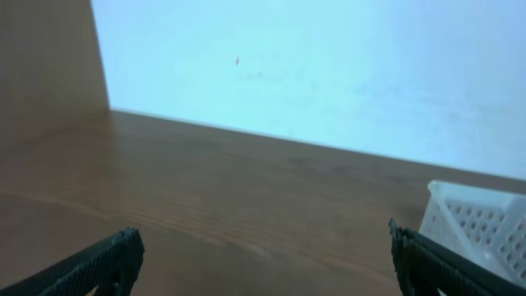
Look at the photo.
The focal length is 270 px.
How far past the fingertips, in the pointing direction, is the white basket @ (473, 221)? 207mm.
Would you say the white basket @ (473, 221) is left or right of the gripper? Right.
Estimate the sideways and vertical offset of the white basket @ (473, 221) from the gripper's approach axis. 282mm right and 173mm down.
